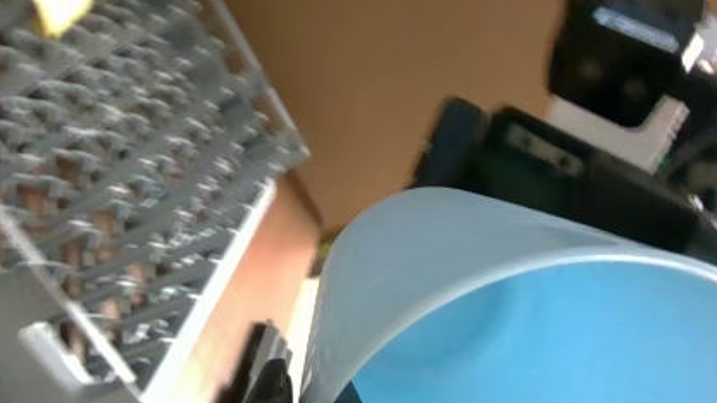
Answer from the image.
How far is the surface at (x=204, y=166) from where the picture was taken in centimeters? Number only. Answer: 61.9
What depth would a depth sensor at the camera report for the surface at (x=561, y=310) in centimeters? Number only. Answer: 11.6
The surface at (x=452, y=398) or the surface at (x=288, y=219), which one's closer? Answer: surface at (x=452, y=398)
Depth reading at the surface at (x=354, y=328) in centimeters? Number only. Answer: 7.5
distance the surface at (x=452, y=398) and the surface at (x=204, y=166)
Answer in centimeters. Number only. Answer: 53.0
What depth does the camera see the surface at (x=278, y=300) at in centimeters? Number only. Answer: 75.8
